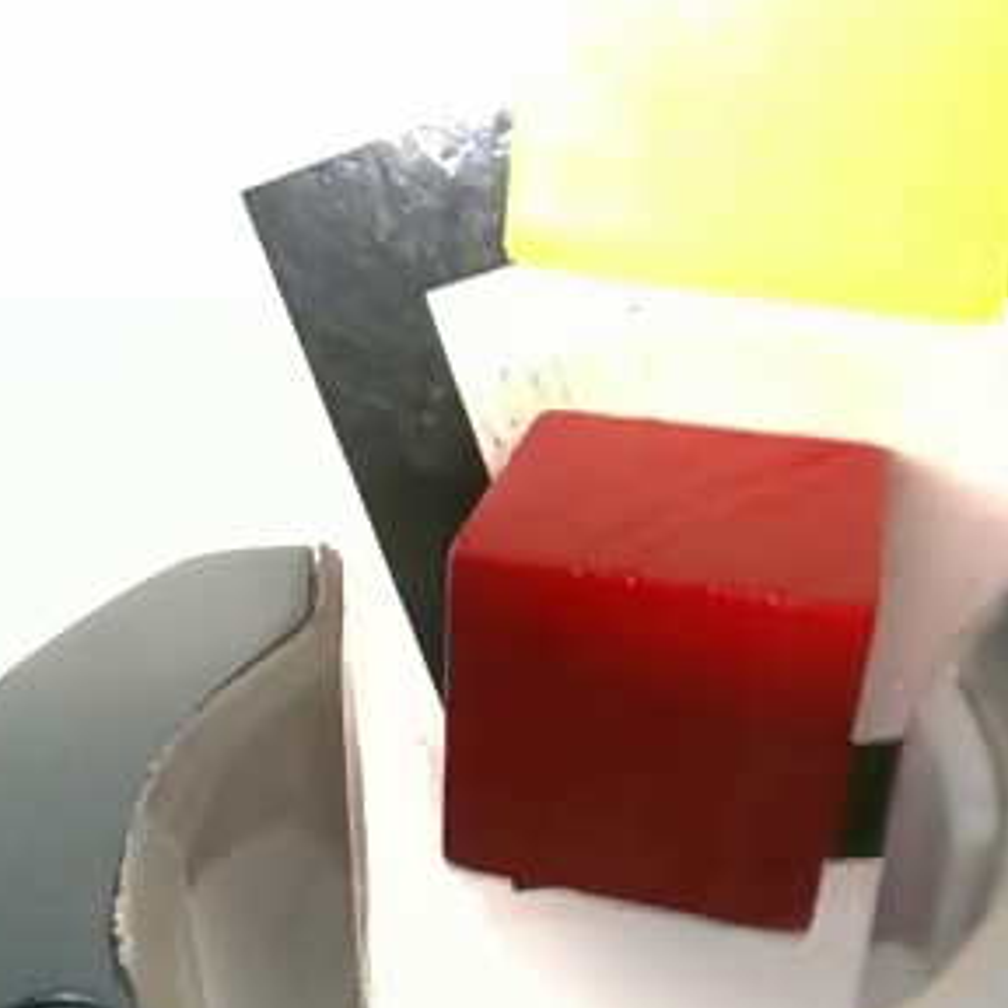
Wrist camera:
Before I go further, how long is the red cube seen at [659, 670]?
Around 5.5 centimetres long.

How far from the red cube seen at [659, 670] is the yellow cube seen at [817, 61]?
My estimate is 5.3 centimetres.

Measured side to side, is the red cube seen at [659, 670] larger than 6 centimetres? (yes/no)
no

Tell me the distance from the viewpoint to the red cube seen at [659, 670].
Around 13.0 centimetres.

